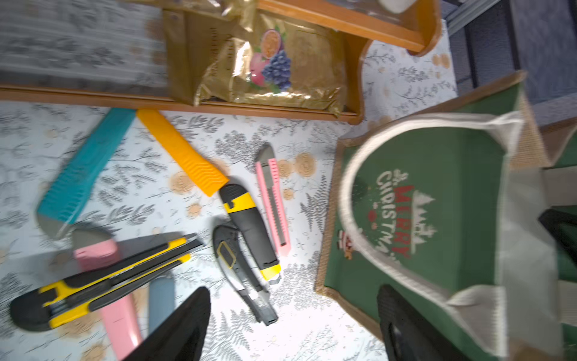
**The smooth pink pen-shaped knife at 118,313 — how far ahead of the fingertips along the approach axis?
a) 13.9 centimeters b) 8.1 centimeters c) 4.7 centimeters d) 2.8 centimeters**
b) 8.1 centimeters

**Lateral shift needed to align the end effector with the crinkly gold snack bag at 275,62?
a) 2.3 centimeters left b) 2.3 centimeters right**
a) 2.3 centimeters left

**how far to strafe and how far to raise or lower to aim at the smooth pink pen-shaped knife at 118,313
a) 20.0 centimeters right, 14.6 centimeters up b) 20.0 centimeters right, 14.6 centimeters down c) 20.0 centimeters left, 14.6 centimeters up d) 20.0 centimeters left, 14.6 centimeters down**
d) 20.0 centimeters left, 14.6 centimeters down

